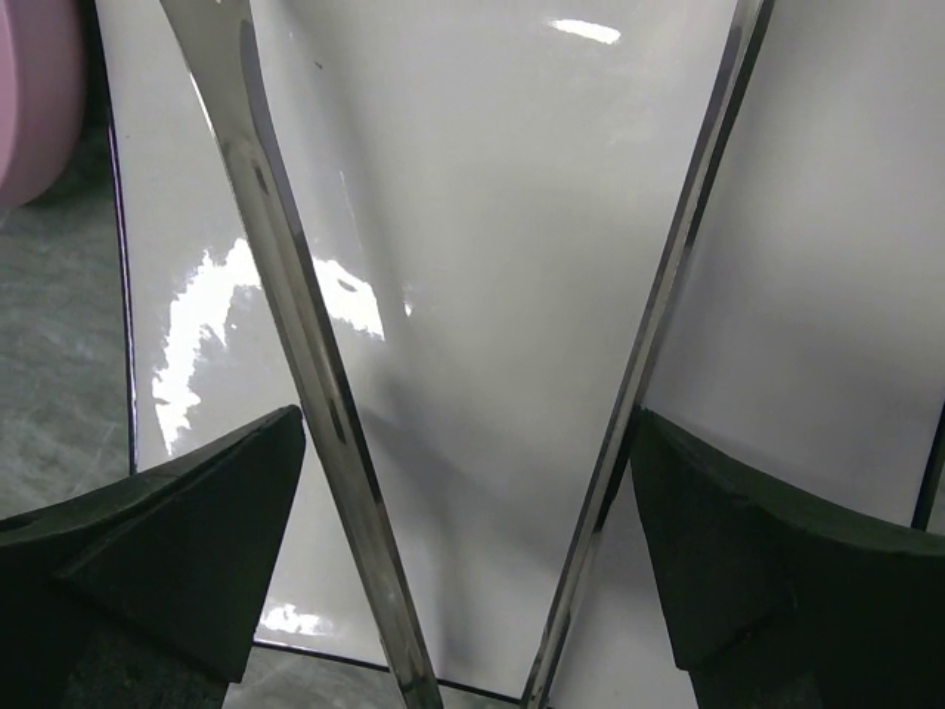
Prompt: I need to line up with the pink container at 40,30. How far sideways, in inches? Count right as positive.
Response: -4.0

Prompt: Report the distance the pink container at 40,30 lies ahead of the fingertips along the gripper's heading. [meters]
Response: 0.065

